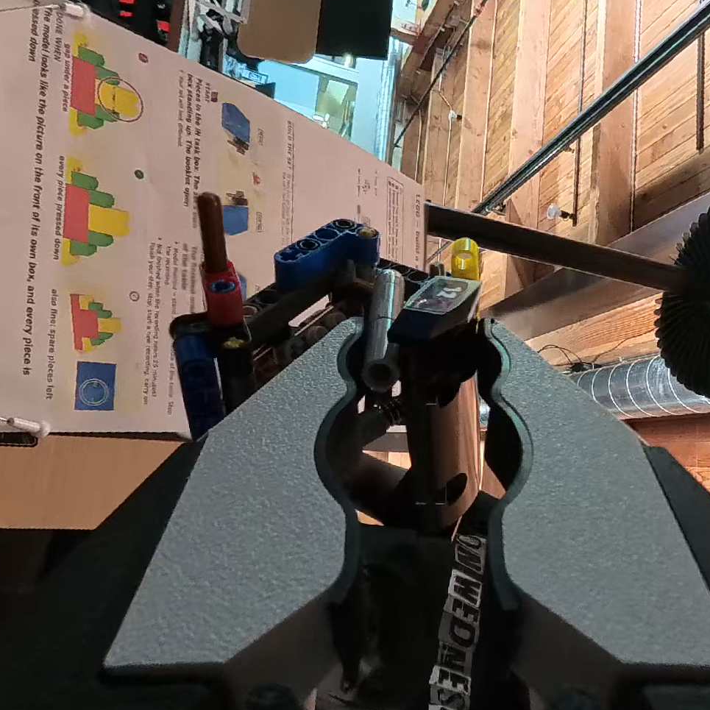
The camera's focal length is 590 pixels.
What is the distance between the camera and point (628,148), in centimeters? 380.1 cm
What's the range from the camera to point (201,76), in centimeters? 48.0 cm
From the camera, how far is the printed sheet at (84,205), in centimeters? 41.1 cm
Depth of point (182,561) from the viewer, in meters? 0.076 m
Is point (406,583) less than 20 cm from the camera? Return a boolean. true
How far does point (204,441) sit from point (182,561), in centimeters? 2.4 cm
